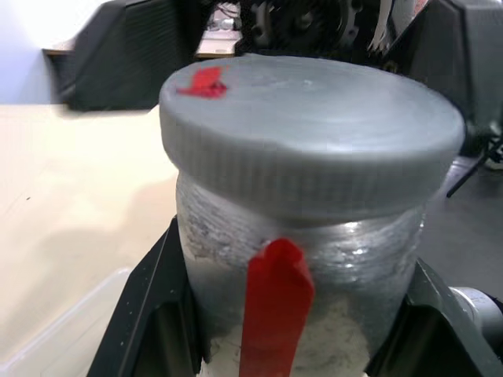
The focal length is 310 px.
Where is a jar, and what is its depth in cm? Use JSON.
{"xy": [335, 188], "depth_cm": 5.2}
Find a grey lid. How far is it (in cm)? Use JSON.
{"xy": [281, 161], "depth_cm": 5.1}
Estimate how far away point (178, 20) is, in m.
0.080
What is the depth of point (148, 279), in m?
0.063
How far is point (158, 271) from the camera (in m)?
0.065
